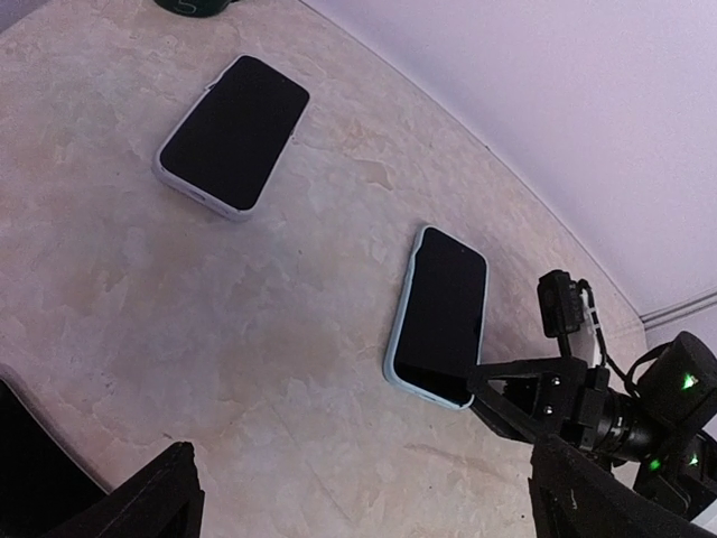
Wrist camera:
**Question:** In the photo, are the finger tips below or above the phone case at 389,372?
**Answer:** The finger tips appear below the phone case at 389,372 in the photo.

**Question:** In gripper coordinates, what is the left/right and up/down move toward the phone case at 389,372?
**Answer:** You'd move 20 millimeters to the right and 94 millimeters down.

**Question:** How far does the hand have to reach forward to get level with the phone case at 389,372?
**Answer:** 146 millimeters from the fingertips.

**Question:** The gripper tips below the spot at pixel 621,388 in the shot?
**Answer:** Yes.

